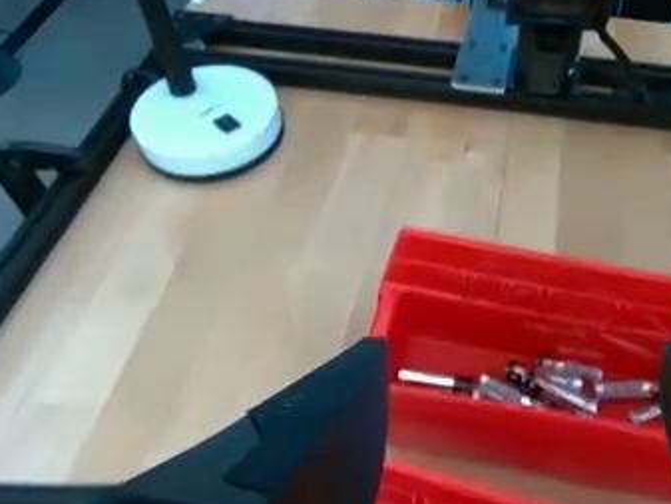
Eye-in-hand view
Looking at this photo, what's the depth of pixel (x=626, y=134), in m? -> 0.553 metres
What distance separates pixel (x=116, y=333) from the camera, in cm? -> 48.4 centimetres
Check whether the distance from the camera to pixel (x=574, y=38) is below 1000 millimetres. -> yes
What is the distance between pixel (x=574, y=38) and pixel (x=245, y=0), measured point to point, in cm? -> 38.0 centimetres
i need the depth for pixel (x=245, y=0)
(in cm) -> 74.5 centimetres
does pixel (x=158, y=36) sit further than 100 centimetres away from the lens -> no
